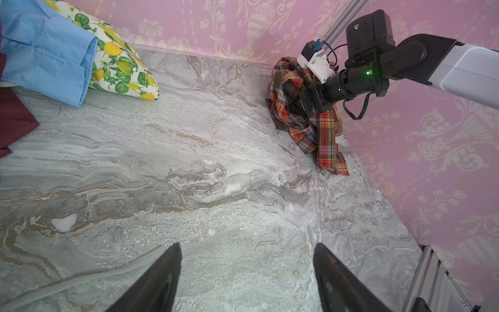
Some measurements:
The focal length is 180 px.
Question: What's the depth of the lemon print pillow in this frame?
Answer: 270 millimetres

